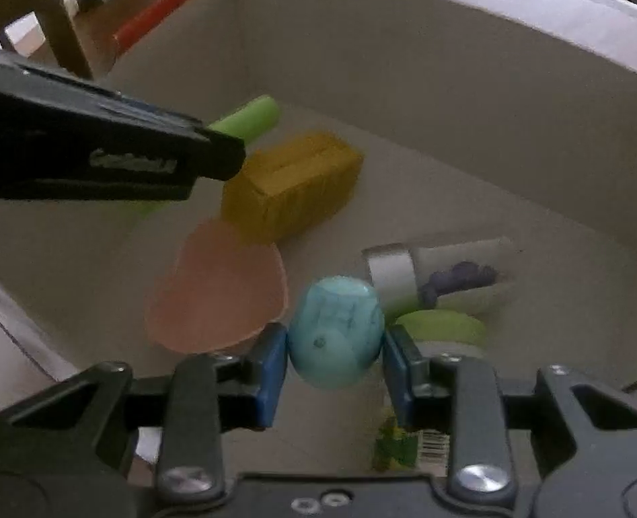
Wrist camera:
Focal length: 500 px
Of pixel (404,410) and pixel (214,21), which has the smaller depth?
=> pixel (404,410)
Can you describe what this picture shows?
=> A gripper holds a light blue rounded object above a pale bin containing a yellow block, a pink dish-like item, a clear container with purple contents and a few green items.
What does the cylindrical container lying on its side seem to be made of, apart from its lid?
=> Clear plastic or glass
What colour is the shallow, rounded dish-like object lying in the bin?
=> The dish-like object is pink.
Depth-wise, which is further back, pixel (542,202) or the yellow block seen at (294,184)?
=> pixel (542,202)
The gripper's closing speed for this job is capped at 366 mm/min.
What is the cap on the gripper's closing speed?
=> 366 mm/min
